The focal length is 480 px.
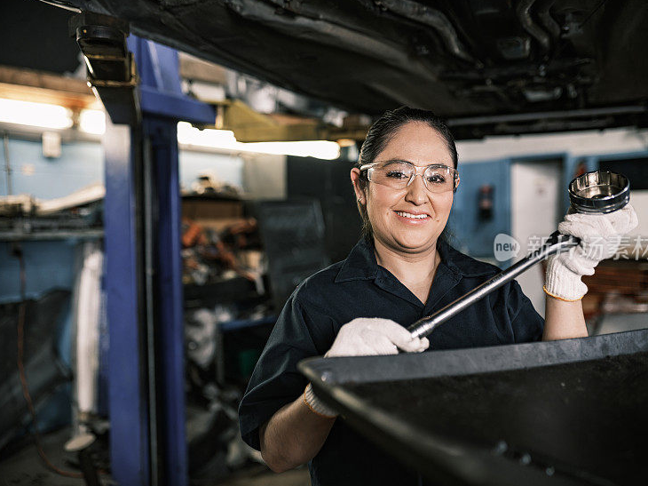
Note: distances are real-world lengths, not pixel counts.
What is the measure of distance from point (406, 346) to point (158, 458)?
181 centimetres

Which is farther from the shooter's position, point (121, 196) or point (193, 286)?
point (193, 286)

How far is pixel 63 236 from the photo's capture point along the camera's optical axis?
284cm

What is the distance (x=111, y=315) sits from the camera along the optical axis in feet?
6.93

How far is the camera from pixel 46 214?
9.25 feet

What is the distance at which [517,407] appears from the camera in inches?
30.0

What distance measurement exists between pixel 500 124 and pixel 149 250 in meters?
1.69

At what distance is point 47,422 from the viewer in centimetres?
329

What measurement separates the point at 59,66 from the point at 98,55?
1.57 metres

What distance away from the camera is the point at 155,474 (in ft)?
7.01

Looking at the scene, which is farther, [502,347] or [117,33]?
[117,33]

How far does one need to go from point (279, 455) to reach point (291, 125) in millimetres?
1506

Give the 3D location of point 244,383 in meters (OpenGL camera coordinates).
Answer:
(-0.55, -0.97, -3.29)

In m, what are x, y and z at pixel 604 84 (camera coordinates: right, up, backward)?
(1.03, 0.58, -1.74)

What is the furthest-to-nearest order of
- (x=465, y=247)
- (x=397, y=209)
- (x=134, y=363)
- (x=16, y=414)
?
(x=465, y=247), (x=16, y=414), (x=134, y=363), (x=397, y=209)

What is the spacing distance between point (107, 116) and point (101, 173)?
1812 millimetres

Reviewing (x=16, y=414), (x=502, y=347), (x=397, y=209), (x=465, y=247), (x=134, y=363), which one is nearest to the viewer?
(x=502, y=347)

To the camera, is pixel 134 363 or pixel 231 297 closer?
pixel 134 363

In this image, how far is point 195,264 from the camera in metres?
3.20

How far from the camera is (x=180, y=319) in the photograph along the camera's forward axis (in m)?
2.28

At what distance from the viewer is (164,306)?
2.26 metres

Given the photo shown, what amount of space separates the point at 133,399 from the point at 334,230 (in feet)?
7.69

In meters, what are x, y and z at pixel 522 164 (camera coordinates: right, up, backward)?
(2.42, 0.95, -5.78)
